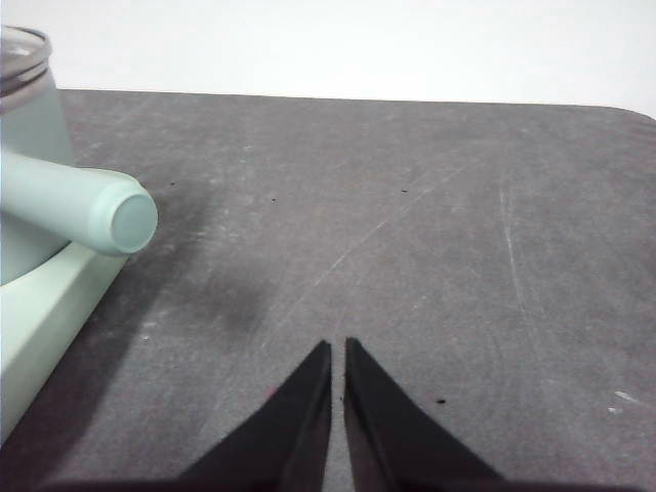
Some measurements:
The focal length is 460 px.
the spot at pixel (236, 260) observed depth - 0.348 m
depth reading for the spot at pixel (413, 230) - 0.393 m
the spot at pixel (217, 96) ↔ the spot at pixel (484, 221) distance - 0.451 m
